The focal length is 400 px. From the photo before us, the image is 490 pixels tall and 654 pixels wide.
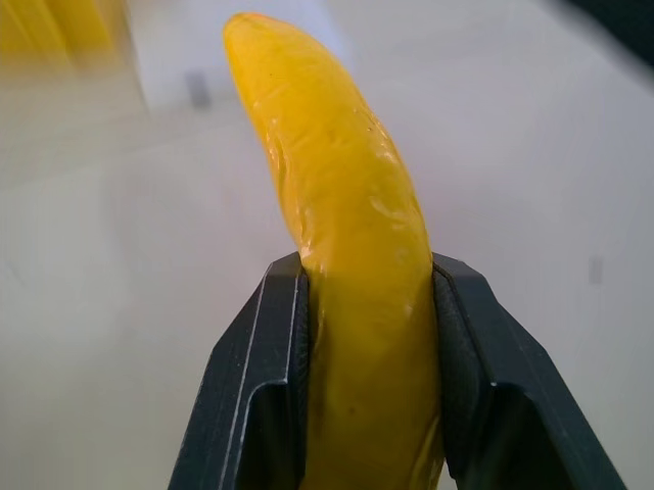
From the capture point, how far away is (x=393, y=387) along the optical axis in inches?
2.62

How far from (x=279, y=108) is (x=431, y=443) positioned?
0.243 ft

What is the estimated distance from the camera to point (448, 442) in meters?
0.066

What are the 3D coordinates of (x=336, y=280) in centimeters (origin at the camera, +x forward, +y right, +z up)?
(7.1, 0.3, -0.6)

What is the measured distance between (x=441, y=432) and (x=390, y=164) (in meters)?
0.050

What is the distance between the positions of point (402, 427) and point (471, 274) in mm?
29

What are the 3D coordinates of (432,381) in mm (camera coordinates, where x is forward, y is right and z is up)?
(69, 19, -23)

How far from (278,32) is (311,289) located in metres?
0.071

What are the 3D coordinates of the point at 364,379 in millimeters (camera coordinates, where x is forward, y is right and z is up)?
(67, 7, -22)

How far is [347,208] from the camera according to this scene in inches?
2.97

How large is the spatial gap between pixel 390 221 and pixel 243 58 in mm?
63

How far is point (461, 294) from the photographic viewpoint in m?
0.068

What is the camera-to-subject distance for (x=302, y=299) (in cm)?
7.0

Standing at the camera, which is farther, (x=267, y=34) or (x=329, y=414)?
(x=267, y=34)

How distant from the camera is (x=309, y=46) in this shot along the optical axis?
0.331 feet

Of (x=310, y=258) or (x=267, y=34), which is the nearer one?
(x=310, y=258)

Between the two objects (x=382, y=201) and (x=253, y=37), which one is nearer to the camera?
(x=382, y=201)

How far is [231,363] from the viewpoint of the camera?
0.060 meters

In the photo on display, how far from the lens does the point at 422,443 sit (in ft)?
0.221

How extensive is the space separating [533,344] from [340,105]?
0.196 ft

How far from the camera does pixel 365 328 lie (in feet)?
0.223
